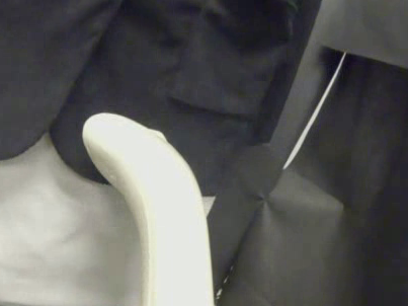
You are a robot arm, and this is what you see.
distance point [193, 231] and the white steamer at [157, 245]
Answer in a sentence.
The actual distance between point [193, 231] and the white steamer at [157, 245] is close to 17 mm.
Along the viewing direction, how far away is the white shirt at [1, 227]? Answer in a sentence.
The depth at the white shirt at [1, 227] is 254 mm.
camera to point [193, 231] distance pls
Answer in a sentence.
Point [193, 231] is at a depth of 129 mm.
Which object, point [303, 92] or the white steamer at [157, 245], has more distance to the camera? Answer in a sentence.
Given point [303, 92] and the white steamer at [157, 245], the farther one from the lens is point [303, 92].
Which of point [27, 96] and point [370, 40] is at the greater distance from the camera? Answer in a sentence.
Comparing point [370, 40] and point [27, 96], the more distant object is point [370, 40].
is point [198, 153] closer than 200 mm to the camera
no
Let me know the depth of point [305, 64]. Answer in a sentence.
The distance between the lens and point [305, 64] is 863 mm.
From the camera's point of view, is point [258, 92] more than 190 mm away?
yes
